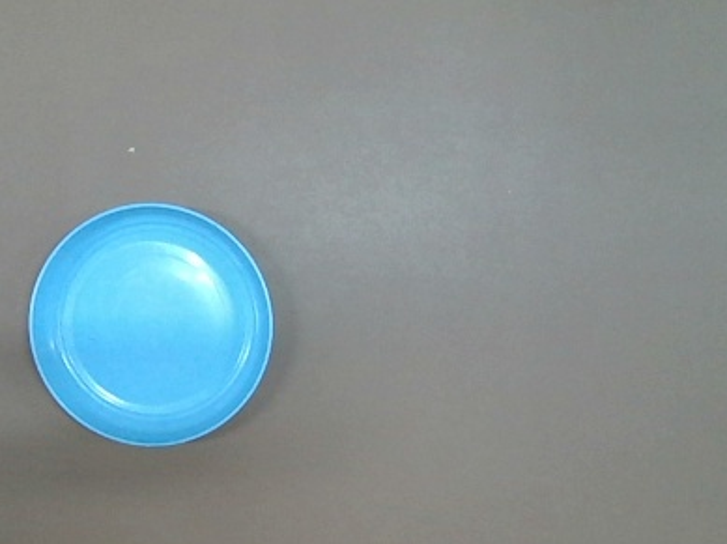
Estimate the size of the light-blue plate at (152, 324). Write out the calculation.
True size ≈ 19.7 cm
Opposite edges: (151, 204), (151, 445)
Size in pixels = 445 − 204 = 241 px
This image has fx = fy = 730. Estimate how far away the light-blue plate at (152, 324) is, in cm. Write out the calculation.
Depth = focal length × true size ÷ size in pixels = 730 × 19.7 ÷ 241 = 59.7 cm
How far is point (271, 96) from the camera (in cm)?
58.9
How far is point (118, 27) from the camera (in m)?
0.584
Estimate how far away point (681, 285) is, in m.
0.603
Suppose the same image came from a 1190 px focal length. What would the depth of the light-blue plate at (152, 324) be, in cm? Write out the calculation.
Depth = focal length × true size ÷ size in pixels = 1190 × 19.7 ÷ 241 = 97.3 cm
